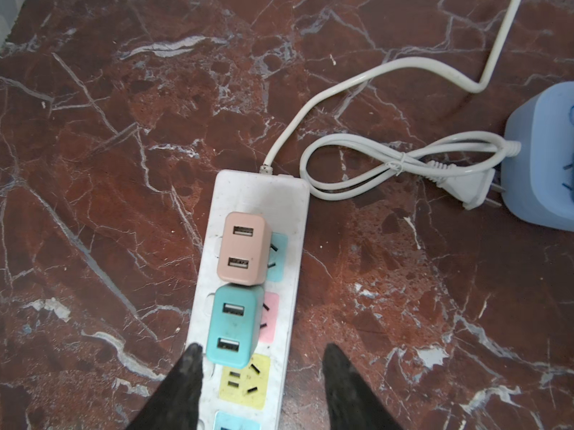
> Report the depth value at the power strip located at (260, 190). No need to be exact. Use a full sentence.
The photo places the power strip located at (260, 190) at a depth of 195 millimeters.
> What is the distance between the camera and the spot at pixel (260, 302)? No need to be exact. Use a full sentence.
From the viewpoint of this photo, the spot at pixel (260, 302) is 156 millimeters away.
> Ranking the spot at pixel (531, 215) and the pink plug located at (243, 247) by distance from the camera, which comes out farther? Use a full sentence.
Seen from the camera, of the spot at pixel (531, 215) and the pink plug located at (243, 247) the further one is the spot at pixel (531, 215).
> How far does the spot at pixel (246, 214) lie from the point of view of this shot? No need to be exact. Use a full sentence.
The estimated depth of the spot at pixel (246, 214) from the camera is 148 millimeters.
